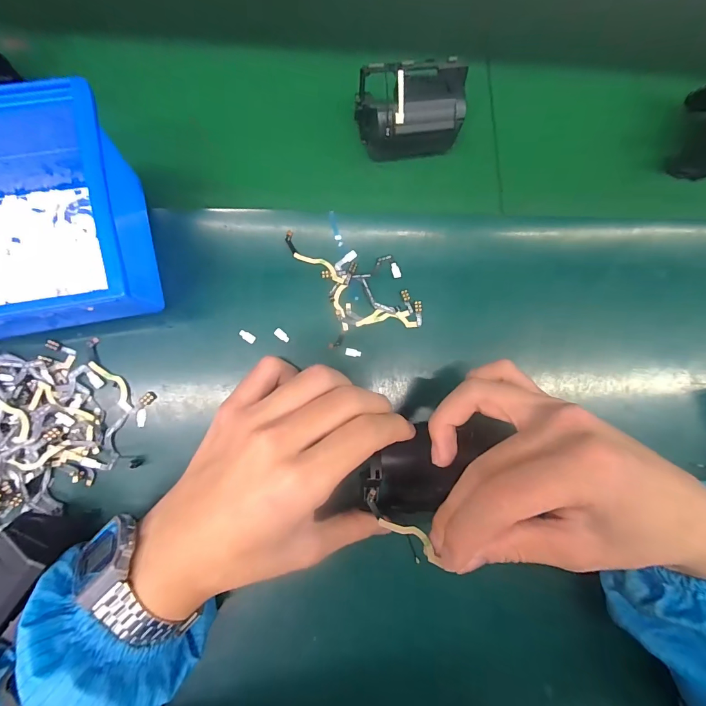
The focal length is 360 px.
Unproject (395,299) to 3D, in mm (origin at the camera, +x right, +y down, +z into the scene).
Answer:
(29, -37, 252)

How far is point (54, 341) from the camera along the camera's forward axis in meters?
0.225

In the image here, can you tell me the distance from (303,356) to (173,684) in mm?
184

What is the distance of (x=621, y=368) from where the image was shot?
0.271 m

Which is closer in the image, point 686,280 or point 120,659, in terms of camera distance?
point 120,659

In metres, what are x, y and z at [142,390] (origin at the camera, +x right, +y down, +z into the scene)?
(-0.134, 0.024, 0.230)

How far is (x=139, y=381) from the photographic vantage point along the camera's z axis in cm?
23.0

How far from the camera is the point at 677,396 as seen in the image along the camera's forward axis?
27.2cm

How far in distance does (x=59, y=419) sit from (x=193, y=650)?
0.504 ft

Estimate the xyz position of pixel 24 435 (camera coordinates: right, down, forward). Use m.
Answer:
(-0.196, 0.049, 0.216)

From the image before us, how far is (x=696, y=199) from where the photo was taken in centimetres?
108.0

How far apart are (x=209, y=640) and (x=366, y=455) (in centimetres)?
17.9

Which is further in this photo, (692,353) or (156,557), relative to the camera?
(692,353)

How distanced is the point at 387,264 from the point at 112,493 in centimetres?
23.0

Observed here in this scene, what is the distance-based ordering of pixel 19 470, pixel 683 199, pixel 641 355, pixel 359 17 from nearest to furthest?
pixel 19 470
pixel 641 355
pixel 359 17
pixel 683 199

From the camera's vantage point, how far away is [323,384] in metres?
0.192

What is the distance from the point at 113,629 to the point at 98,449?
0.101m

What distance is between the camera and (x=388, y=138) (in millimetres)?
246

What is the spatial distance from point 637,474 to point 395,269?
174 millimetres

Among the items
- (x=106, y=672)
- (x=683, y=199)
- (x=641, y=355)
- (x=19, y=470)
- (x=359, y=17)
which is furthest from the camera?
(x=683, y=199)

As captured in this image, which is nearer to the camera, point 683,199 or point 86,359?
point 86,359

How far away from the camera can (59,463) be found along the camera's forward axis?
221mm

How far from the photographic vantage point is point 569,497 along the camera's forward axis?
0.489 feet
